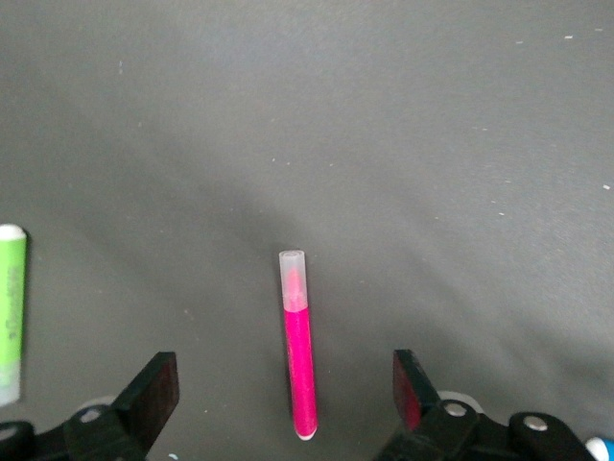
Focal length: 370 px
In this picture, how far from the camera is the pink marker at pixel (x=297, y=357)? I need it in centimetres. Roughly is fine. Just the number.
23
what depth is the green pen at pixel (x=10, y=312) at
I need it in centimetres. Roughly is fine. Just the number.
24
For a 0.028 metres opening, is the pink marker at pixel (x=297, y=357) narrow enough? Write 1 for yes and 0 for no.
1
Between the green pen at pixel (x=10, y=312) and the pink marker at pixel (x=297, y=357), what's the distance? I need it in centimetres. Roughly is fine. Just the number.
19
